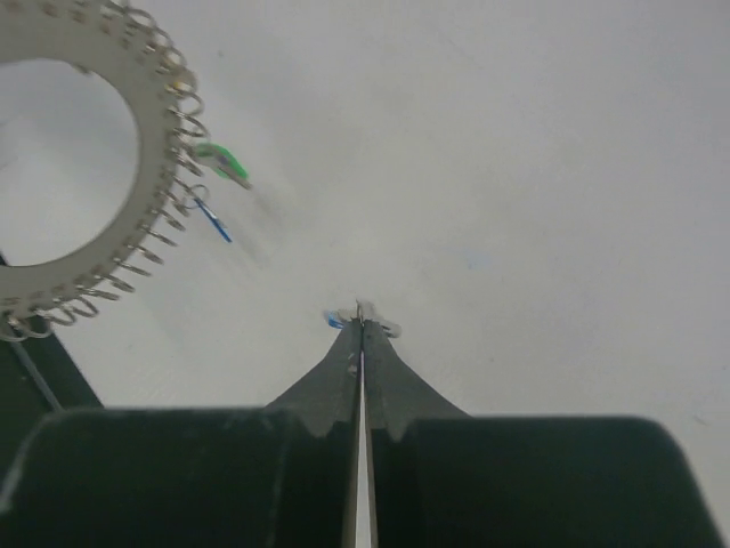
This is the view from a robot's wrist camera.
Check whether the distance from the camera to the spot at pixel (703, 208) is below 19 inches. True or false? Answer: true
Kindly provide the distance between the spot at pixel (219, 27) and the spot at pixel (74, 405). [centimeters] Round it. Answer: 37 centimeters
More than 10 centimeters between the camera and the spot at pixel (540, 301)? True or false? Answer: true
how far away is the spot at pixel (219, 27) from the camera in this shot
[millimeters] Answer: 441 millimeters
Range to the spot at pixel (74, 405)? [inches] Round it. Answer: 14 inches
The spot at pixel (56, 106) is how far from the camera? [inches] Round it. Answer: 17 inches
